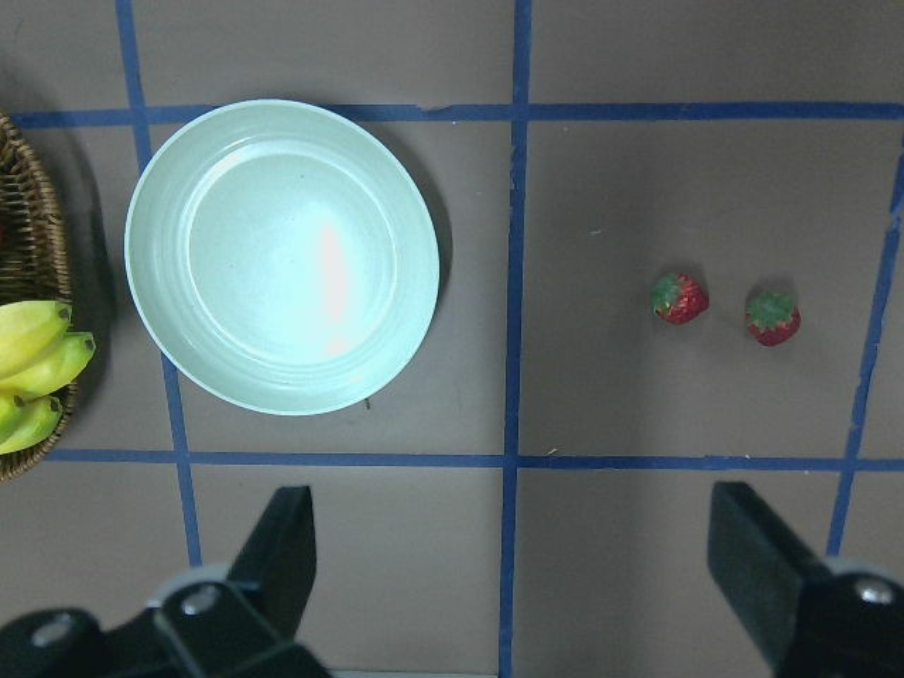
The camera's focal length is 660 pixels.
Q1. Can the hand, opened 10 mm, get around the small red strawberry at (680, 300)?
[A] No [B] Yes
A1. [A] No

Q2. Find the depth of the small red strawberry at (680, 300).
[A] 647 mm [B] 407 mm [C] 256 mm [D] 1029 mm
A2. [B] 407 mm

